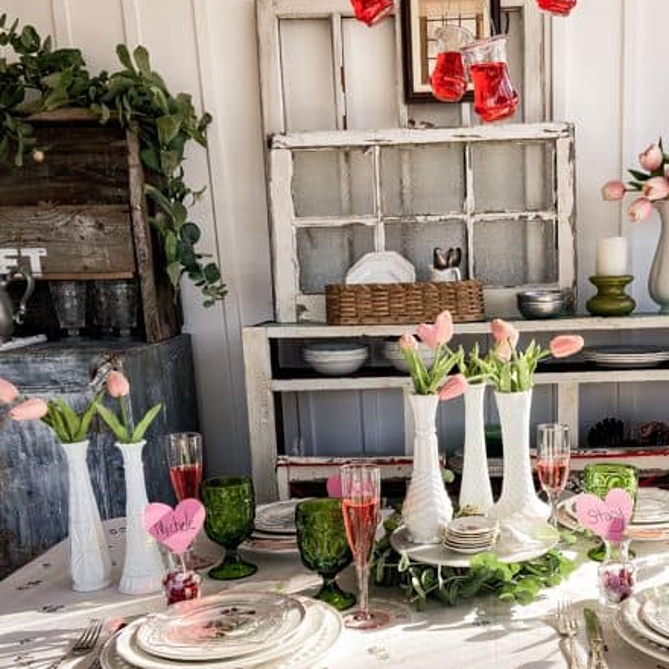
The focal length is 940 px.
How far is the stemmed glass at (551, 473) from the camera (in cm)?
153.4
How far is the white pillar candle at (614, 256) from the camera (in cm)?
260.4
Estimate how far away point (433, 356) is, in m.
1.481
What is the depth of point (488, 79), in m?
1.670
